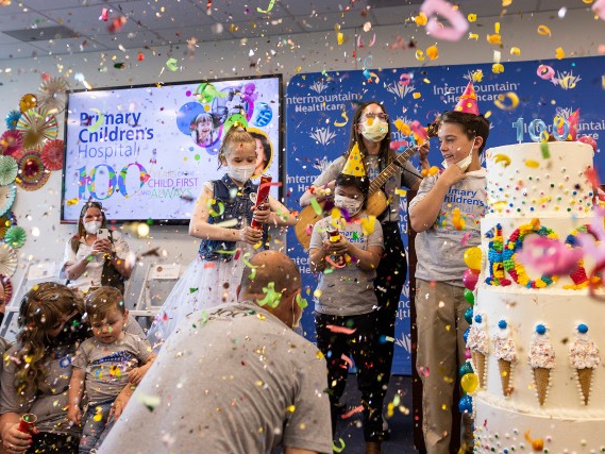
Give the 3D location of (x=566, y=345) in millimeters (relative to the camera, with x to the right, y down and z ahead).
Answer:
(788, 353, 1761)

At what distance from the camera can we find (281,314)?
164cm

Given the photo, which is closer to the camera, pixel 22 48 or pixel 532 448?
pixel 532 448

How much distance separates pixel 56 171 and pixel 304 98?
2.63 metres

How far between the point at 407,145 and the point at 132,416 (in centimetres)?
253

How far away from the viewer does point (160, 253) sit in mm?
5691

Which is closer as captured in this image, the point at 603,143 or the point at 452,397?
the point at 452,397

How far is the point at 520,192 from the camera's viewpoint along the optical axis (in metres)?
1.92

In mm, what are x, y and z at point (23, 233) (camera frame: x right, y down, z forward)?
(-2833, 65, 6023)

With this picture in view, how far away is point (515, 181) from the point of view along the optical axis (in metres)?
1.93

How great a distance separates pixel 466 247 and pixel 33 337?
181cm

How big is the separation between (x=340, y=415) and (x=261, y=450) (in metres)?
2.32

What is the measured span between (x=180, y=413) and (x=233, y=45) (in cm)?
474

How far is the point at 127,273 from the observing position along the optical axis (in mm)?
4378

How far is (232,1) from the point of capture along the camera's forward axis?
15.4 ft

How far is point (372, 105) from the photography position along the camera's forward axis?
3.25m

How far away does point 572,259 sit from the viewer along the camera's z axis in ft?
5.91

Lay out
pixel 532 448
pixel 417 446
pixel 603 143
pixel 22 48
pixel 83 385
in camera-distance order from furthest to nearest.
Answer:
pixel 22 48
pixel 603 143
pixel 417 446
pixel 83 385
pixel 532 448

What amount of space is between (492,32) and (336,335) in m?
3.34

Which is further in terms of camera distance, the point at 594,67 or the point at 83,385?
the point at 594,67

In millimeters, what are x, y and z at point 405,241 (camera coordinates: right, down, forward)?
(953, 138, 5452)

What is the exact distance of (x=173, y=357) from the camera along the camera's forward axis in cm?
145

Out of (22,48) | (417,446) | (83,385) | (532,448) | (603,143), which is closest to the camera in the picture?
(532,448)
